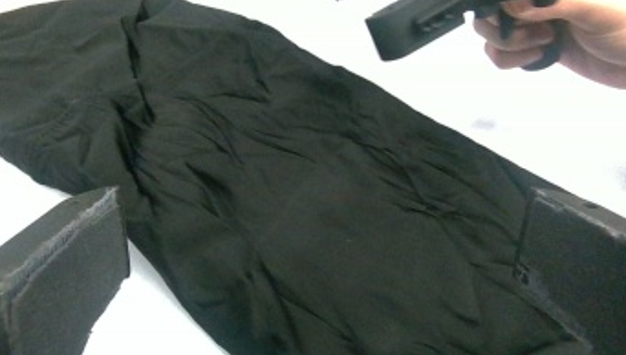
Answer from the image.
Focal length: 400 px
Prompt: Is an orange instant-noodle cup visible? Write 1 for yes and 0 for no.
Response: 0

